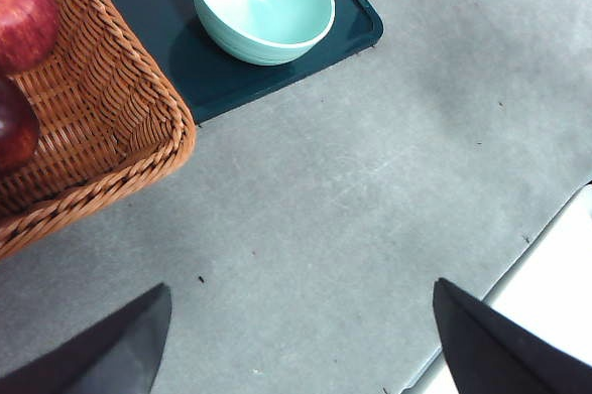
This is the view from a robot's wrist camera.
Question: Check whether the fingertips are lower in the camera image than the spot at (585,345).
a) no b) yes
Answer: a

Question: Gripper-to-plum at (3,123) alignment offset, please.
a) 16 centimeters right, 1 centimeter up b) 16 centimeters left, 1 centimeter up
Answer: b

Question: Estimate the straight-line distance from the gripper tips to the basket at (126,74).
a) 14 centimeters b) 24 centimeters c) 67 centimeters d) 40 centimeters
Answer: b

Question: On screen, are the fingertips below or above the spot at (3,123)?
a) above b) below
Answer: b

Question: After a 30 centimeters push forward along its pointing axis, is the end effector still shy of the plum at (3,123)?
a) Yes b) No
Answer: b

